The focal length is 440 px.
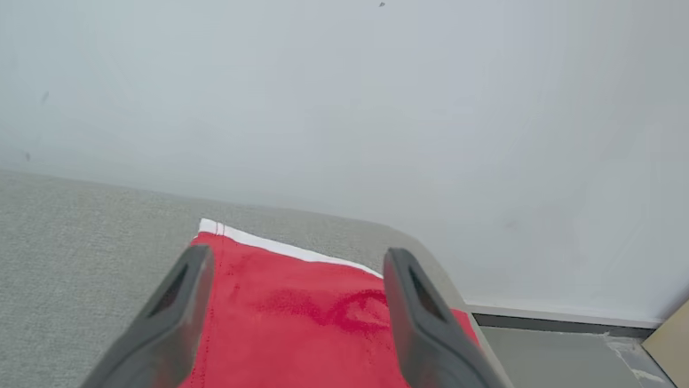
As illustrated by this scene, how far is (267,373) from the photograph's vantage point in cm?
21.8

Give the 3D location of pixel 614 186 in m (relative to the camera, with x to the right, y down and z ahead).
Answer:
(0.466, -0.014, 0.794)

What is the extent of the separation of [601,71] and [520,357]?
2.070 feet

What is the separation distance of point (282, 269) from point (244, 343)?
0.059 meters

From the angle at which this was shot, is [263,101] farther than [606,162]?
No

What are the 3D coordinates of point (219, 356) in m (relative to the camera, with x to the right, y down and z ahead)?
(-0.063, 0.082, 0.216)

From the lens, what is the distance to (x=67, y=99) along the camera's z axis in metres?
0.509

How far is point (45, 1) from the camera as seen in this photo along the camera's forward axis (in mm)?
442

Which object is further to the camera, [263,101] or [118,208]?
[263,101]

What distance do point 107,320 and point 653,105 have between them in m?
0.792

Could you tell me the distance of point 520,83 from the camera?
2.065 feet

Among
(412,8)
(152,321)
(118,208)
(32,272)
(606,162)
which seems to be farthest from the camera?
(606,162)

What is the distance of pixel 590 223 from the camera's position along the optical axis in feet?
2.765

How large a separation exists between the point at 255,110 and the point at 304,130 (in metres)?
0.072

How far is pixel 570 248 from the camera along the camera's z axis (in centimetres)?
88.0

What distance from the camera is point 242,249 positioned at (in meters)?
0.281

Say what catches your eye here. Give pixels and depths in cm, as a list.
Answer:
- pale wall [304, 10]: 50.7 cm
- garment [304, 376]: 22.6 cm

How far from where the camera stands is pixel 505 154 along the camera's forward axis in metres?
0.701
